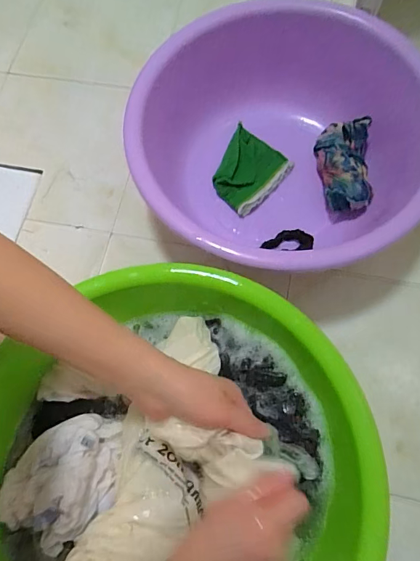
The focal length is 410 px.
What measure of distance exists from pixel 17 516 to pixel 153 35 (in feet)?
2.685

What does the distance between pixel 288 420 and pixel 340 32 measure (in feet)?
1.810

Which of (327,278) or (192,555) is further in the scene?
(327,278)

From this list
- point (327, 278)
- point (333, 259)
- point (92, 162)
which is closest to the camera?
point (333, 259)

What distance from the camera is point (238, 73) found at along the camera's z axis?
0.671 metres

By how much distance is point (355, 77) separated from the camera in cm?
64.0

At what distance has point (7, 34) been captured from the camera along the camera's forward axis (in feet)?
2.815

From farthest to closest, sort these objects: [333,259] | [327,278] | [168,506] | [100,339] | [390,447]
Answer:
[327,278], [390,447], [333,259], [168,506], [100,339]

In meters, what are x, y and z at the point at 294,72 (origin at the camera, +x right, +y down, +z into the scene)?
(0.135, -0.334, 0.664)

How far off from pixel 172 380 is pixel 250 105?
0.520m

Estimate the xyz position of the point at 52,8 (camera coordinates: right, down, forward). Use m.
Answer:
(-0.332, -0.573, 0.872)

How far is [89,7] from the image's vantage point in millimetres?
853

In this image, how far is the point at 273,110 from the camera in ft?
2.310

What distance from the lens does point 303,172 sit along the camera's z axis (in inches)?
29.41

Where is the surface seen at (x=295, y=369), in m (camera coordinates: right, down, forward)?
(0.106, 0.110, 0.508)

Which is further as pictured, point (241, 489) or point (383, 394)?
point (383, 394)

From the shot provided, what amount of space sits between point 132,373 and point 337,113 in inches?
21.89

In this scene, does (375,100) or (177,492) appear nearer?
(177,492)

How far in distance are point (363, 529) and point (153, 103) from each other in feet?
1.896

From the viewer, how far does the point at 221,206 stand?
2.226 ft

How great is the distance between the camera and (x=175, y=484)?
0.432 m

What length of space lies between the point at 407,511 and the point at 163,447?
336mm

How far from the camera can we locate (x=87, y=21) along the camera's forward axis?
0.843 metres
